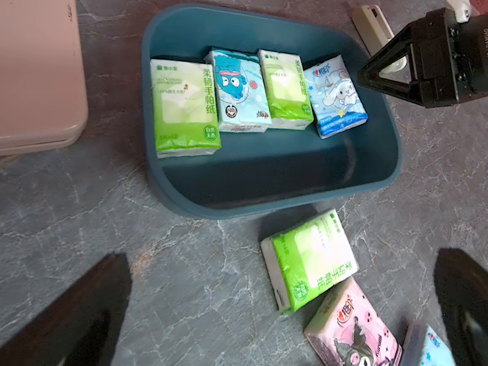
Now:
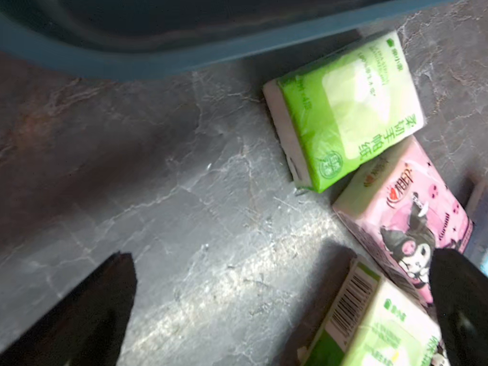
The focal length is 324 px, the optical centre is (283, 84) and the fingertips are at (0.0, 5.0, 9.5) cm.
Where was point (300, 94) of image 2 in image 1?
[282, 244]
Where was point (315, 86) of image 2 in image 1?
[290, 240]
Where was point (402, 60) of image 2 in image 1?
[339, 226]
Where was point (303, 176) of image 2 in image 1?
[284, 302]
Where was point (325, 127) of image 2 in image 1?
[297, 265]
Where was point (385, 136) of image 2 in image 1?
[333, 274]
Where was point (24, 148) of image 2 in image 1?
[136, 274]
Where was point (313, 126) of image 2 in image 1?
[290, 264]
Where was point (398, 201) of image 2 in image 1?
[345, 322]
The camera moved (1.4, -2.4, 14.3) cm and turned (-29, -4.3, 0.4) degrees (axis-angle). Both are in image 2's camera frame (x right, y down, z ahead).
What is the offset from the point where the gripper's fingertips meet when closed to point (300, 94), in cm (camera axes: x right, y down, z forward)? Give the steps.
Same point in image 1: (282, 244)
Lens distortion: small, but non-square pixels can throw off triangulation
Depth ≈ 14.2 cm
Right of the camera = (x − centre x) × depth ÷ focal length = (300 − 283) × 14.2 ÷ 324 = 0.7 cm
Down from the camera = (y − centre y) × depth ÷ focal length = (94 − 84) × 14.2 ÷ 324 = 0.4 cm
Offset = (right, down, depth) − fingertips = (0.7, 0.4, 14.2) − (0.0, 5.0, 9.5) = (0.7, -4.6, 4.7) cm
Is that point where the fingertips would close? no
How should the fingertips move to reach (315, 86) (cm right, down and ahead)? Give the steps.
Same point in image 1: (290, 240)
Lens distortion: small, but non-square pixels can throw off triangulation
Depth ≈ 14.4 cm
Right of the camera = (x − centre x) × depth ÷ focal length = (315 − 283) × 14.4 ÷ 324 = 1.4 cm
Down from the camera = (y − centre y) × depth ÷ focal length = (86 − 84) × 14.4 ÷ 324 = 0.1 cm
Offset = (right, down, depth) − fingertips = (1.4, 0.1, 14.4) − (0.0, 5.0, 9.5) = (1.4, -4.9, 4.9) cm
Is that point where the fingertips would close? no
